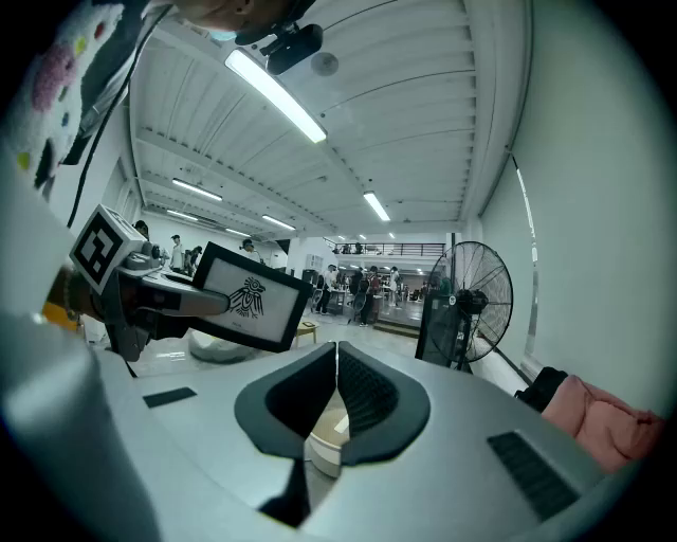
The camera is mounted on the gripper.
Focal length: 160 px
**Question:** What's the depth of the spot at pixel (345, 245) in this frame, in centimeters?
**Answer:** 583.4 centimeters

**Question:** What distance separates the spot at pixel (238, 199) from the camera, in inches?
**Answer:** 152.7 inches

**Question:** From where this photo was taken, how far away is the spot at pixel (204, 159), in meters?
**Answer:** 2.026 meters

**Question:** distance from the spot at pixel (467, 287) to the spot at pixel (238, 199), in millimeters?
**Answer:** 5116 millimeters

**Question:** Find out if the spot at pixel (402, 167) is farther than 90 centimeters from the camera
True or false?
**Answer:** true

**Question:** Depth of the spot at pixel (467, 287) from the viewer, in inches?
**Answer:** 34.8 inches

